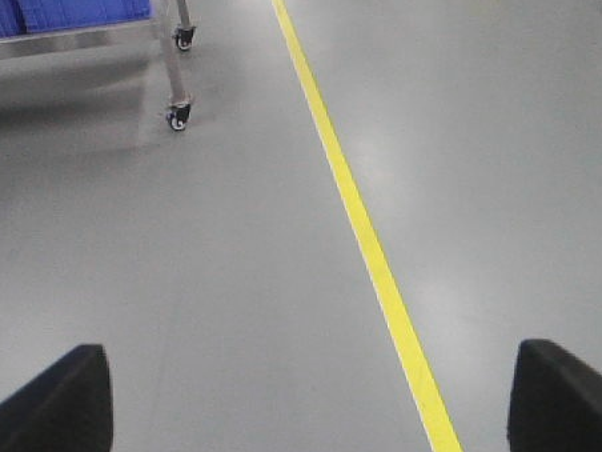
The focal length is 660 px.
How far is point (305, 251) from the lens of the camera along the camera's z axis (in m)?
1.739

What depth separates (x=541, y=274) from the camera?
158.6 centimetres

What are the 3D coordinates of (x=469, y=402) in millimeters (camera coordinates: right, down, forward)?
(336, 351, 1314)

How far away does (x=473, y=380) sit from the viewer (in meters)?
1.353

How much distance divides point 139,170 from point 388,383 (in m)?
1.171

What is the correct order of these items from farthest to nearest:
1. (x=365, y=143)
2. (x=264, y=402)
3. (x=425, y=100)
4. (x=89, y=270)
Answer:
(x=425, y=100), (x=365, y=143), (x=89, y=270), (x=264, y=402)

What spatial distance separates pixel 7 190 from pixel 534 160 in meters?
1.646

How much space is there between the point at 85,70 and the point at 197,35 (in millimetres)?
534

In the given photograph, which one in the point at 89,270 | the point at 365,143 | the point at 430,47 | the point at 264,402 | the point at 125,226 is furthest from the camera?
the point at 430,47

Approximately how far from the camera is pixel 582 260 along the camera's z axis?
5.291 feet

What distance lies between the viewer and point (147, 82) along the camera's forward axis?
2.704 meters

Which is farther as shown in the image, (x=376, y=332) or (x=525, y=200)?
(x=525, y=200)

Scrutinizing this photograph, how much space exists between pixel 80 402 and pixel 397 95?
2384 mm

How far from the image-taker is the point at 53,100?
262.6cm

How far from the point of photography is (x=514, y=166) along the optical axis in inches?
77.51

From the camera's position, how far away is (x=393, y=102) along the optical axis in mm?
2366

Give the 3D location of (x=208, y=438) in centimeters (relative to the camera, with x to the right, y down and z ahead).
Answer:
(-18.2, 41.7, 130.7)

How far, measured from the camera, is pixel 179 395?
4.588ft

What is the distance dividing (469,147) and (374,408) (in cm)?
104.7

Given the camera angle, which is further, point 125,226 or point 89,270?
point 125,226

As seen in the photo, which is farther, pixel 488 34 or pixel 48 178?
pixel 488 34

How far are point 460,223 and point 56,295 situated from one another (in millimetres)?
1068

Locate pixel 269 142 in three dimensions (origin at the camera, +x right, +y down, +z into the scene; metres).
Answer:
(-0.105, -0.283, 2.219)
